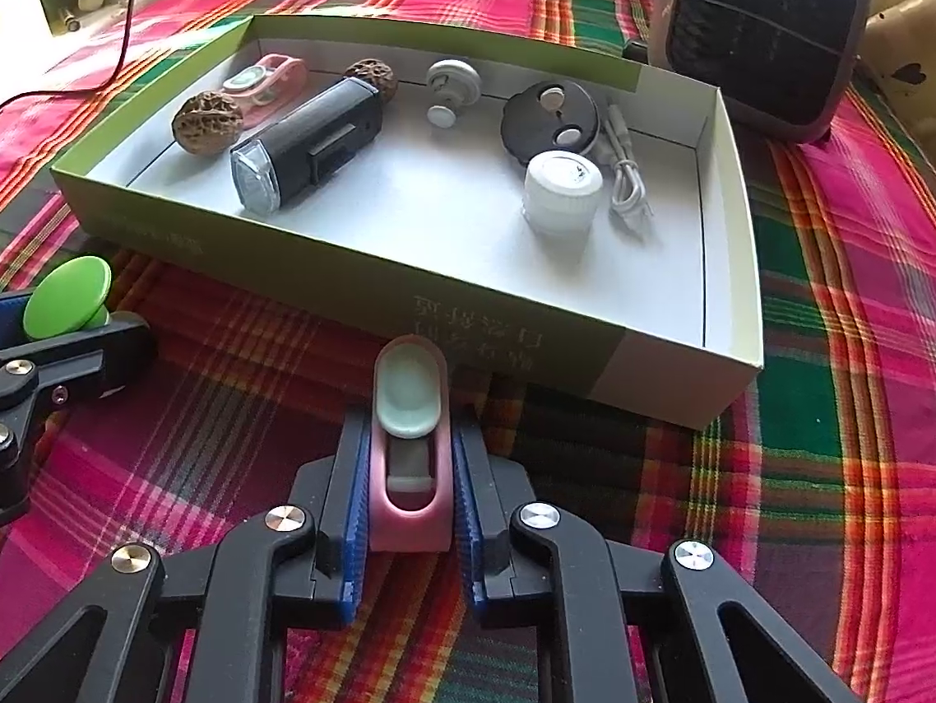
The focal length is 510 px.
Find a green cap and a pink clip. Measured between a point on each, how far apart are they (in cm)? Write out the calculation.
Green cap: pixel (67, 303), depth ≈ 12.3 cm
Pink clip: pixel (405, 519), depth ≈ 9.8 cm
Offset in the image plane ≈ 10.6 cm
Depth offset = 12.3 - 9.8 = 2.5 cm
Total distance = sqrt(offset in the image plane^2 + depth offset^2) = sqrt(10.6^2 + 2.5^2) = 10.9 cm
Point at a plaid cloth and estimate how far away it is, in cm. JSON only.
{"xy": [817, 481], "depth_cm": 10.8}
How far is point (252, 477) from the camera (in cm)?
12.4
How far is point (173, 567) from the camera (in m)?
0.068
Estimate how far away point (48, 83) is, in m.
0.309
